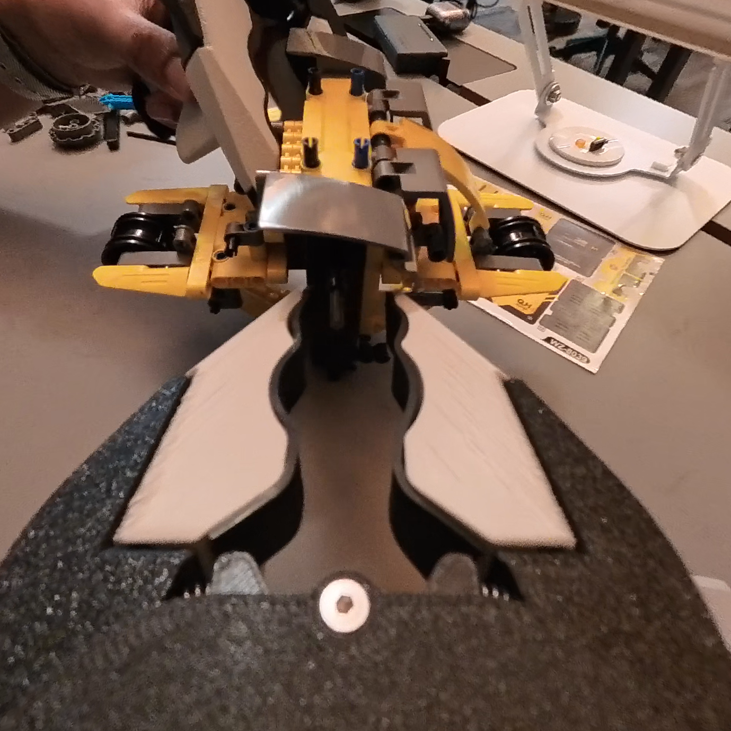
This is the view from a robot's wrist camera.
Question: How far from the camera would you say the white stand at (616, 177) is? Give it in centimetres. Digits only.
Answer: 34.9

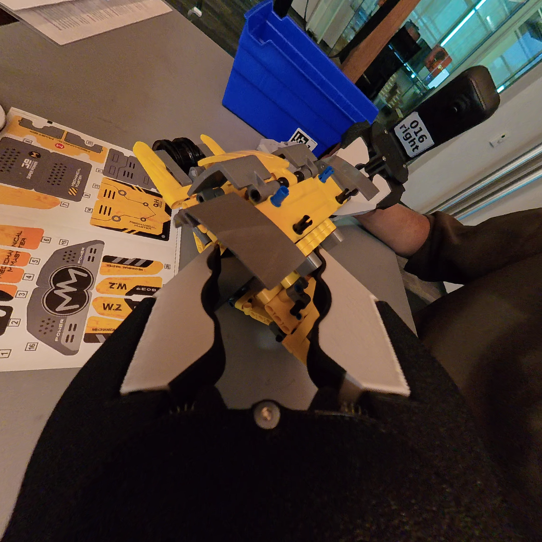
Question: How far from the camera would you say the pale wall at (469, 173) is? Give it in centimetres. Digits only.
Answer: 254.3

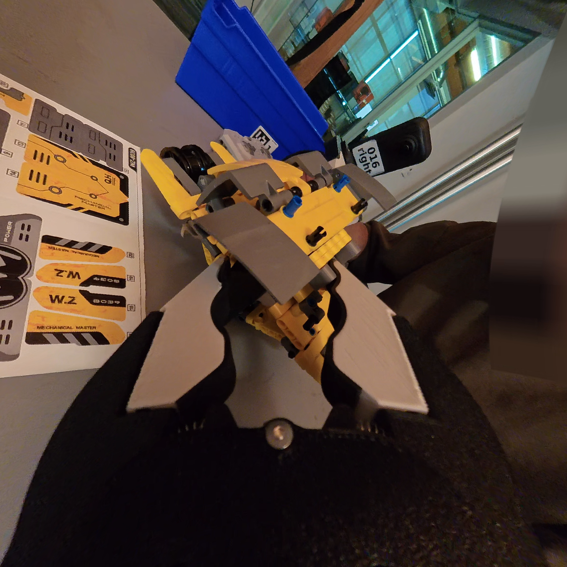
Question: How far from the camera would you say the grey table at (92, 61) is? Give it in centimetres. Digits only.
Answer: 21.9

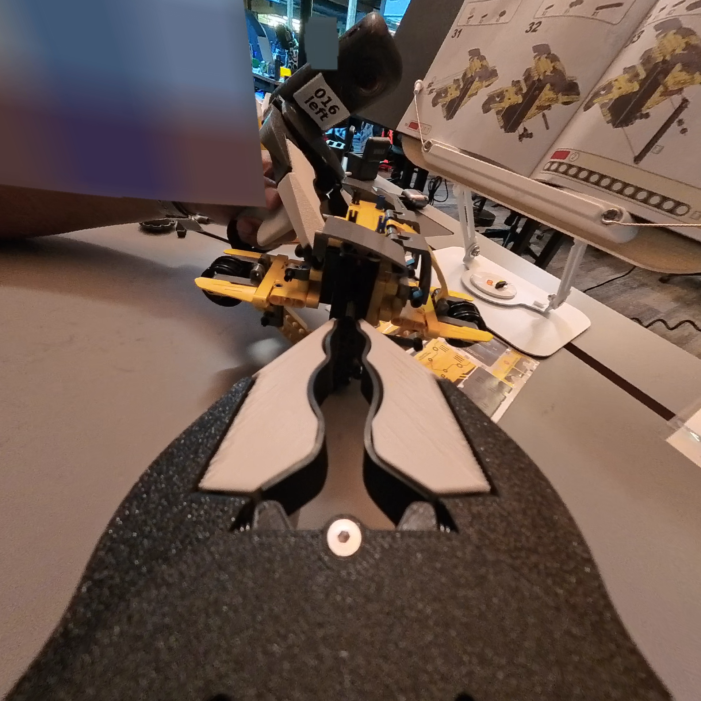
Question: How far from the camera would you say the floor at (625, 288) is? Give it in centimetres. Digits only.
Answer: 245.1

